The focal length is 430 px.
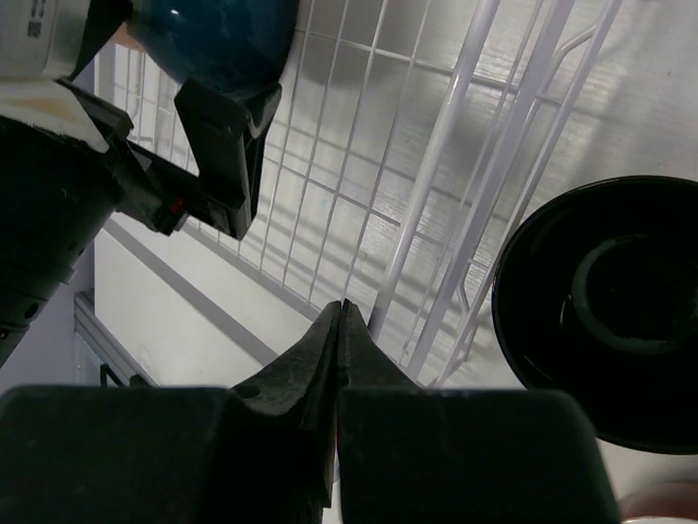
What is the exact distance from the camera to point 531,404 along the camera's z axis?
0.033m

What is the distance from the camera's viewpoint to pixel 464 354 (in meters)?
0.286

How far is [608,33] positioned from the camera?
20.4 cm

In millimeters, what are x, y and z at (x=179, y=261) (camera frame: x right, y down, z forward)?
(-202, 2, 483)

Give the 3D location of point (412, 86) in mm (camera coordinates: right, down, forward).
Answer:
(35, -109, 271)

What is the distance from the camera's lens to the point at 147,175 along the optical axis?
0.179m

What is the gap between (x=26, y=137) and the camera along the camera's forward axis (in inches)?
5.53

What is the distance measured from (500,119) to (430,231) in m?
0.081

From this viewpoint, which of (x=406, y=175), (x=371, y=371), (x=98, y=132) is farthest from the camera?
(x=406, y=175)

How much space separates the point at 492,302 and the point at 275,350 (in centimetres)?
25.7

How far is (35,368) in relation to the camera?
0.702 meters

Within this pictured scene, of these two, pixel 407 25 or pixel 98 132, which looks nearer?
pixel 98 132

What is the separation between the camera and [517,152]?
24.0 cm

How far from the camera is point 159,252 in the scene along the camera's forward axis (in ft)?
1.664

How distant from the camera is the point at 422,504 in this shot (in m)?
0.029

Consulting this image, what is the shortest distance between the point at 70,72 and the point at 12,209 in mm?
106

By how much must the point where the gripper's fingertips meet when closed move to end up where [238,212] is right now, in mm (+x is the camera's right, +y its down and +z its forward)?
(-47, -39, 37)

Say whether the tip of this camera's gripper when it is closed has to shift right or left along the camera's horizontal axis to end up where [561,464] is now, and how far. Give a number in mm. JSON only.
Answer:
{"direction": "right", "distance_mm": 20}

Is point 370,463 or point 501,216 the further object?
point 501,216

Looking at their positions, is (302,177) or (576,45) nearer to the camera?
(576,45)

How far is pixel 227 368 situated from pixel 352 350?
405 millimetres

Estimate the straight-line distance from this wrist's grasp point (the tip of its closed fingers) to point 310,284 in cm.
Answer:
21.4

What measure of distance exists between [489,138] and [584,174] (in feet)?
0.182

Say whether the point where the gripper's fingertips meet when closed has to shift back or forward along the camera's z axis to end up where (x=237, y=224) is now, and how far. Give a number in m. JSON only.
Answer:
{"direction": "forward", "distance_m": 0.051}

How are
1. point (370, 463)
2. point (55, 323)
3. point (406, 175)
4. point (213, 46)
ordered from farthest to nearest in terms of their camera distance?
point (55, 323) → point (406, 175) → point (213, 46) → point (370, 463)

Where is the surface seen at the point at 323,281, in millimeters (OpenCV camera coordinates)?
(-28, 17, 352)

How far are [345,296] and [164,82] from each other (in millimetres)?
295
